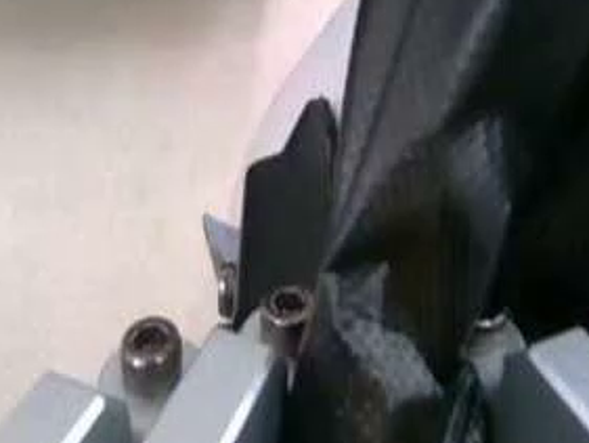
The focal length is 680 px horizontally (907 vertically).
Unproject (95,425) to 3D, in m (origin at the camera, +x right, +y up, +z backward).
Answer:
(-0.023, -0.018, -0.081)

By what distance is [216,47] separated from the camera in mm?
471

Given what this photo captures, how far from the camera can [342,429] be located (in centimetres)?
8.8

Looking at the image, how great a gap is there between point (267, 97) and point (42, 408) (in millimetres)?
441

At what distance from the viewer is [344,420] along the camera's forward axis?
0.09 m

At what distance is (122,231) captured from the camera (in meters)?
0.49

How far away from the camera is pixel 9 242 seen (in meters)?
0.45

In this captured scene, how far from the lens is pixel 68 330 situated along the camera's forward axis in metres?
0.50

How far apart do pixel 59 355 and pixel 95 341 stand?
0.089 ft

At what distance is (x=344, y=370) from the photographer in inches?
3.42

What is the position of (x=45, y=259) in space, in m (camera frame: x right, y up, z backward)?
(-0.171, -0.019, -0.466)

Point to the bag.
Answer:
(558, 57)

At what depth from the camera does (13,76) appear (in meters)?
0.40
